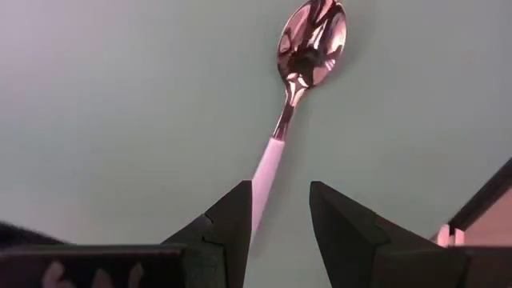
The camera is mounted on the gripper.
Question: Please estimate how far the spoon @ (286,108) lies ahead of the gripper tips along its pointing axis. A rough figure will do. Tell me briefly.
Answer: 38 mm from the fingertips.

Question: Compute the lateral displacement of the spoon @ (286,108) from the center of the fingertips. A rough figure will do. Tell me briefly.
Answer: 4 mm to the right, approximately.

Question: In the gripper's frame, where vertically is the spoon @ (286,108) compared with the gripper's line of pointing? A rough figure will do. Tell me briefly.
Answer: Moving 28 mm up aligns it.

